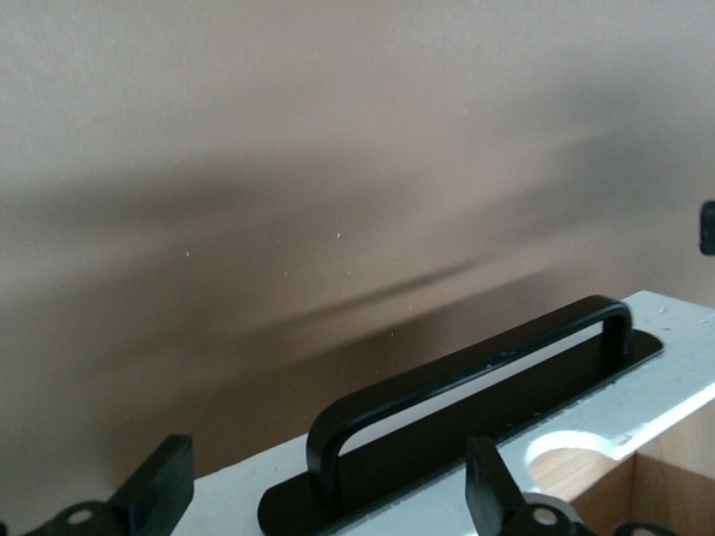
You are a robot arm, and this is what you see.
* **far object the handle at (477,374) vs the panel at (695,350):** panel
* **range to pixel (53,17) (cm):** 21
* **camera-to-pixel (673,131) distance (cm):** 46
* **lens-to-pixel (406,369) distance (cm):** 37
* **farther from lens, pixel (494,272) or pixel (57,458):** pixel (494,272)
